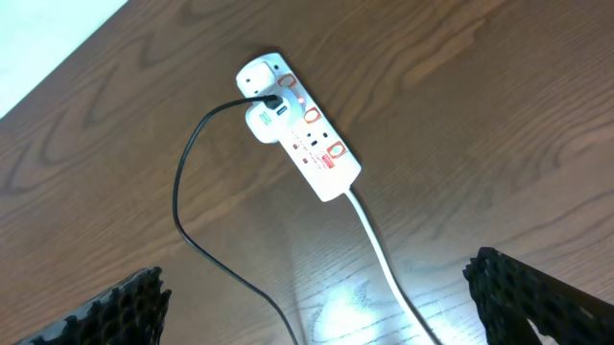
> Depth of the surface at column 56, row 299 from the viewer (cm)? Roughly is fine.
Maybe 51 centimeters.
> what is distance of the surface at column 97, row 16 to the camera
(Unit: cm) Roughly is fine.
Estimated at 47 centimeters.
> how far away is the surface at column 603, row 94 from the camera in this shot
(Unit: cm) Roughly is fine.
It's roughly 35 centimeters from the lens.
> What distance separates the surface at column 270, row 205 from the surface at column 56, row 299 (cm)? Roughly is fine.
Somewhere around 41 centimeters.
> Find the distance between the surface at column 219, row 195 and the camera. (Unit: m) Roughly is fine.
0.45 meters, roughly.
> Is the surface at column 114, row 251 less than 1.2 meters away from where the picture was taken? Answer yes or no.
Yes
